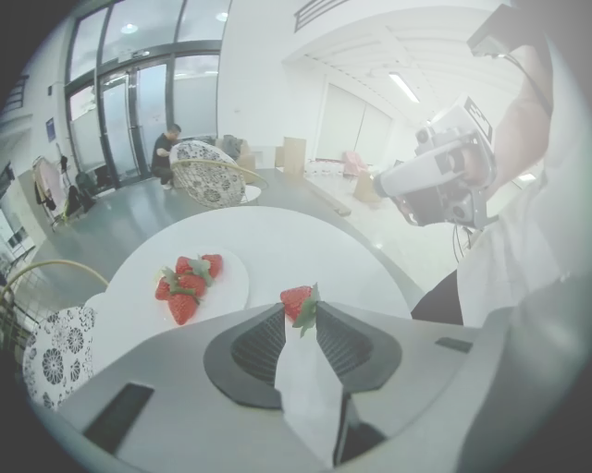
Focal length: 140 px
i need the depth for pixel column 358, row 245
0.8 ft
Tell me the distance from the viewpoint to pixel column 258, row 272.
0.6 ft
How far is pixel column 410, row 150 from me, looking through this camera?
11.3 ft
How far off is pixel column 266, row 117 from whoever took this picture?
7.5 ft
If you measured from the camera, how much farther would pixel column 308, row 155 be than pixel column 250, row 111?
4.1 ft
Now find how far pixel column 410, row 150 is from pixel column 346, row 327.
19.1 ft
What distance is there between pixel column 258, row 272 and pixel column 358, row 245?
0.6 ft
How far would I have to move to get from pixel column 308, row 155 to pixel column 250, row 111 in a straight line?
5.7 ft
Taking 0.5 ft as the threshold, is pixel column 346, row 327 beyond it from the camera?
no
